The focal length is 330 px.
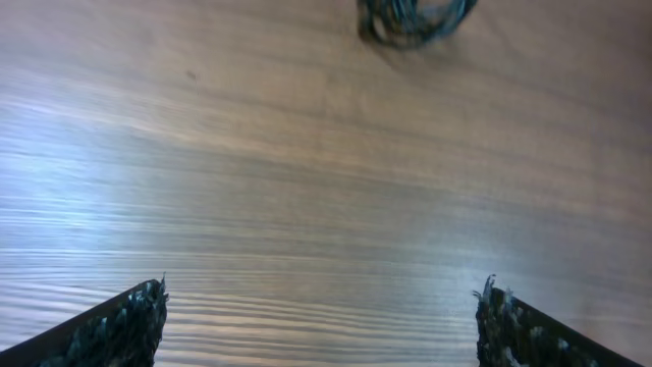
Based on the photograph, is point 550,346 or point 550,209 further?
point 550,209

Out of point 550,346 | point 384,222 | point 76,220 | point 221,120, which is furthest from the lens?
point 384,222

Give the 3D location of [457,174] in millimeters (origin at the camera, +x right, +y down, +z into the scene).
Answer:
(142, -10, 356)

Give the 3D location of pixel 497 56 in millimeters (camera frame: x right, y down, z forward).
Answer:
(215, -161, 412)

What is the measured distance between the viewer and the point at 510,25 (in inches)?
16.95

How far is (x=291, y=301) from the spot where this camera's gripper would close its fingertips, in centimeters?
19.8

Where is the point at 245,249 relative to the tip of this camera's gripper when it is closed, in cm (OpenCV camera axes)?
(-6.8, 2.1, 18.3)

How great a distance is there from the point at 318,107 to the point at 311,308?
7.35 inches

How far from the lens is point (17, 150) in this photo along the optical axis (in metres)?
0.25

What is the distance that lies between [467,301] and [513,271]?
2.72 inches

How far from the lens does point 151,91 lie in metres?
0.28

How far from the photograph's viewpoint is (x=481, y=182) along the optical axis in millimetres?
363

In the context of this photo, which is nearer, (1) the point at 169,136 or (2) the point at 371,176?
(1) the point at 169,136

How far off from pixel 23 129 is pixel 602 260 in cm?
59.4

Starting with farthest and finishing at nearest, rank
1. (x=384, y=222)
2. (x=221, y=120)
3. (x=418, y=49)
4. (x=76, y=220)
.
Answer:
(x=418, y=49), (x=384, y=222), (x=221, y=120), (x=76, y=220)

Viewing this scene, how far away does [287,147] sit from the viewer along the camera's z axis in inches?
12.11

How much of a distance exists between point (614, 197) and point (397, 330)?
348 mm

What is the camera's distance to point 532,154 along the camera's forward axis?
0.39 metres

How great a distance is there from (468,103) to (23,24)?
0.43m

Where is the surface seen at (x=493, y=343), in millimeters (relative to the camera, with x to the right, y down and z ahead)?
(45, 43, 88)

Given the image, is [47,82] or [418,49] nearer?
[47,82]

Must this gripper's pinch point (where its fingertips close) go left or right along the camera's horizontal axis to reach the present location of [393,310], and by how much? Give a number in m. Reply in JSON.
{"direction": "right", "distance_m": 0.063}

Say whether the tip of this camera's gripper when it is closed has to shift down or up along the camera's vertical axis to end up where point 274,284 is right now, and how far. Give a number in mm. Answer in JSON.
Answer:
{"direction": "down", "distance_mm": 51}

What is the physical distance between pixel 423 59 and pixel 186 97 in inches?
10.14

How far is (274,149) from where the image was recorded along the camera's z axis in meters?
0.30

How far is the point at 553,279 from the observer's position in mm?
365

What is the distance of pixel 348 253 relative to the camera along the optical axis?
30.3 centimetres
